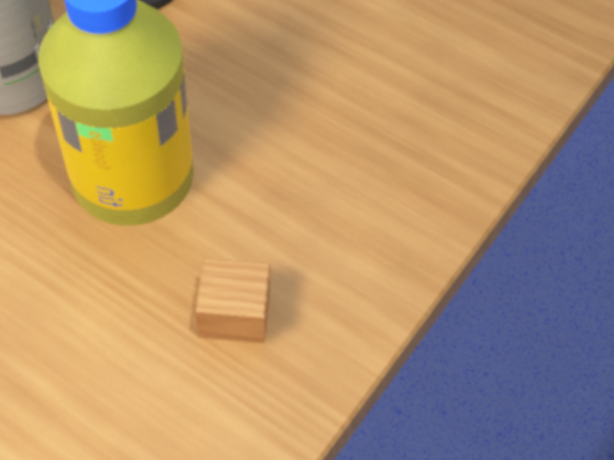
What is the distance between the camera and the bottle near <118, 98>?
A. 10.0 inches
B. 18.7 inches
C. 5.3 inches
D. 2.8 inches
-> B.
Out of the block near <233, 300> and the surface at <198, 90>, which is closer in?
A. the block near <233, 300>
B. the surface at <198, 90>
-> A.
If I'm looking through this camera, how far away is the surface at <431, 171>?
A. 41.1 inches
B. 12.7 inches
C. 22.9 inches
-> C.
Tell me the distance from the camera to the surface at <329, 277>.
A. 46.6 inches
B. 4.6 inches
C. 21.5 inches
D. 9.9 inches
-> C.
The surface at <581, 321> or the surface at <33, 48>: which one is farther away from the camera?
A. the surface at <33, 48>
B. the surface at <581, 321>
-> B.
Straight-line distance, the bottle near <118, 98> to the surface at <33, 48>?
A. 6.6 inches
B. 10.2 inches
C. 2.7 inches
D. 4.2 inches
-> D.
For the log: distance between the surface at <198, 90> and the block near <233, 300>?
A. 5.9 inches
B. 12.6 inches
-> A.
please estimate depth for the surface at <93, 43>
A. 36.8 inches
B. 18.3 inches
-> B.
